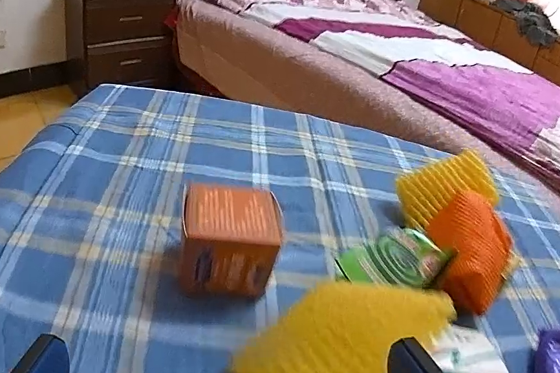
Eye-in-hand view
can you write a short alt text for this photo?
a small box, a green packet and some yellow and orange textured items on a cloth-covered table beside a bed.
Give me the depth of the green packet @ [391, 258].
around 8.9 inches
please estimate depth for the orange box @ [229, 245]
around 7.6 inches
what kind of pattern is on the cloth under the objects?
plaid, with crossing stripes
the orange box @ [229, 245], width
around 1.9 inches
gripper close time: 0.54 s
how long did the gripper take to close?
0.54 s
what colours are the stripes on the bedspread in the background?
purple, white and pink
